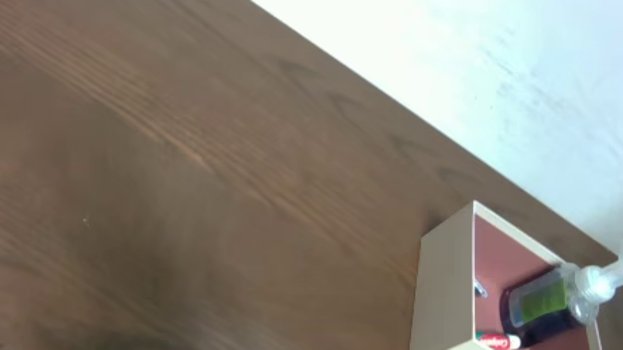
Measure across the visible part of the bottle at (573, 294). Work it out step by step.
Physical span ~ 7.2 cm
Opposite edges: (562, 265), (585, 325)
Apparent span = sqrt((585 - 562)**2 + (325 - 265)**2) = 64 px
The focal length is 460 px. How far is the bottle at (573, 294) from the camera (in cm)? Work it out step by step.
Distance = focal length * physical span / apparent span = 460 * 7.2 / 64 = 51.8 cm
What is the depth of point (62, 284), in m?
0.351
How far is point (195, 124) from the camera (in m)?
0.501
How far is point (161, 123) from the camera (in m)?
0.478
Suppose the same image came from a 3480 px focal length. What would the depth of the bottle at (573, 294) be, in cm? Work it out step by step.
Distance = focal length * physical span / apparent span = 3480 * 7.2 / 64 = 391.5 cm
